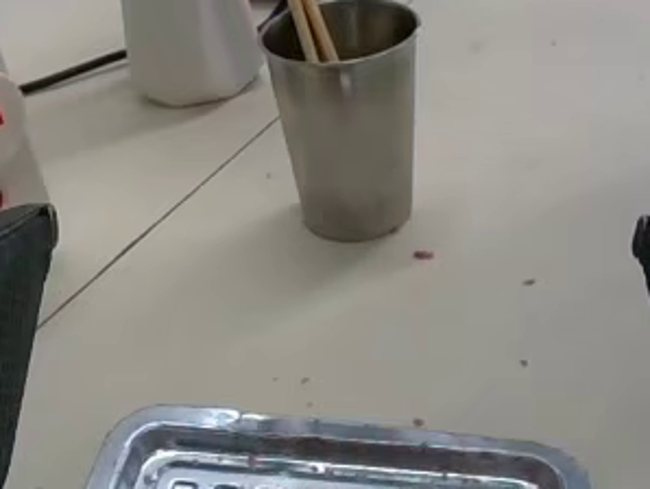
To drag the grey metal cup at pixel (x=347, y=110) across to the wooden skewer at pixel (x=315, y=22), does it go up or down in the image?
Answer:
up
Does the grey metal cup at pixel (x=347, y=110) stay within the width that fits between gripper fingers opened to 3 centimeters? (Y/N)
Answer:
N
